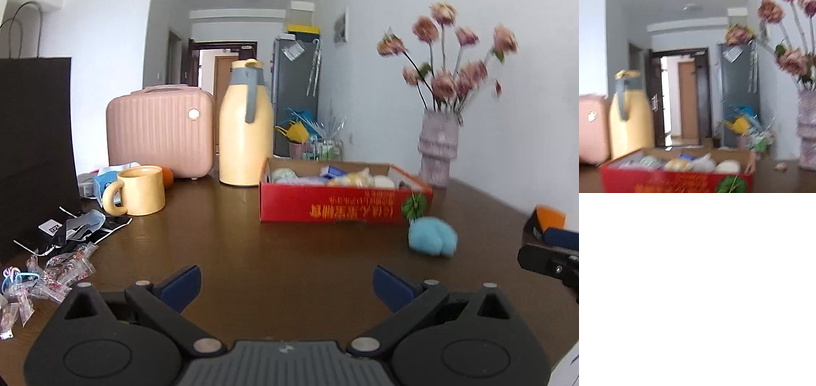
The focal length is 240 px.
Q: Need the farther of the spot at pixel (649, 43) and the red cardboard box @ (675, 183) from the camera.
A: spot at pixel (649, 43)
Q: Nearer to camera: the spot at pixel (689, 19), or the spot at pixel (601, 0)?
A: spot at pixel (601, 0)
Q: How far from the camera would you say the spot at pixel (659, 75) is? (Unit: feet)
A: 16.6
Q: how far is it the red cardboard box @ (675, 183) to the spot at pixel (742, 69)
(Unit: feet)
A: 9.8
